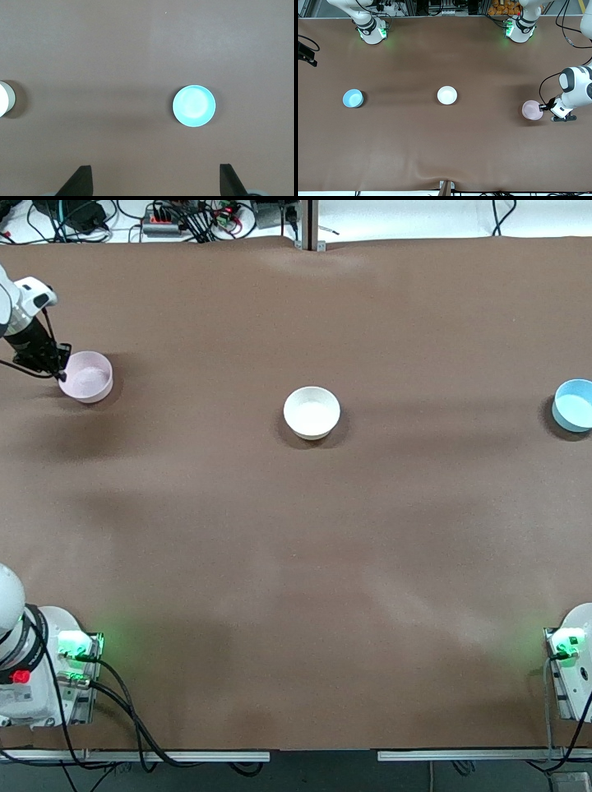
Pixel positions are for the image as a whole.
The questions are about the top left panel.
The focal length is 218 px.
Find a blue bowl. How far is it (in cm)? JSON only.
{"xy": [194, 106], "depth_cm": 64.3}
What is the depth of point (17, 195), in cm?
69.3
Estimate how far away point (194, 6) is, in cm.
61.5
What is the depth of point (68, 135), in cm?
66.9
